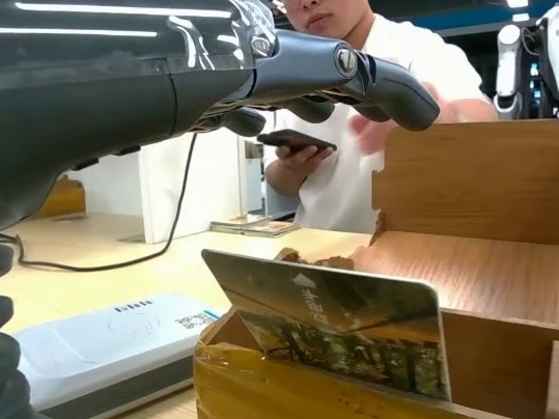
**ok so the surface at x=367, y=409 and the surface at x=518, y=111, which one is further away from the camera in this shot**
the surface at x=518, y=111

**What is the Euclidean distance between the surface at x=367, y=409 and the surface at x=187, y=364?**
15.0 cm

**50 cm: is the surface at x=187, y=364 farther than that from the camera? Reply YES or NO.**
NO

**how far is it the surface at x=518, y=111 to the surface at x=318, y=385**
192.5 cm

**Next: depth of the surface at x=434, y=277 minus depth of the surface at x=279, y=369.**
9.0 cm

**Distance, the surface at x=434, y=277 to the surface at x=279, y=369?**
11.9 cm

